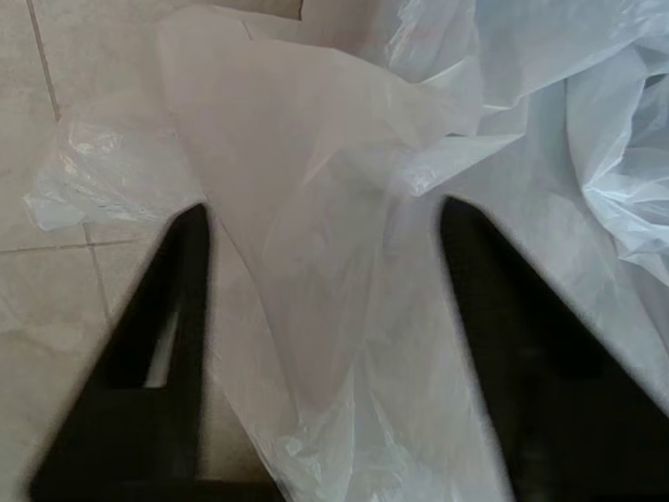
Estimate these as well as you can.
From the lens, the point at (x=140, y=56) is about 37.7 cm away.
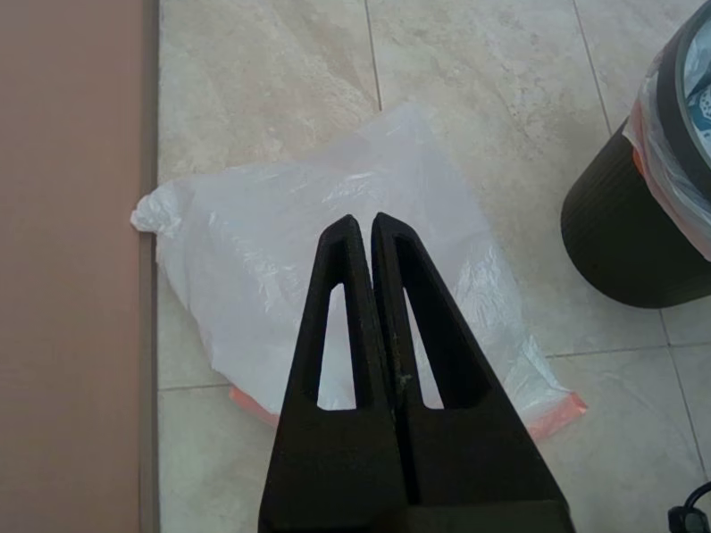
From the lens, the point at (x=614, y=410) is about 69.9 cm away.
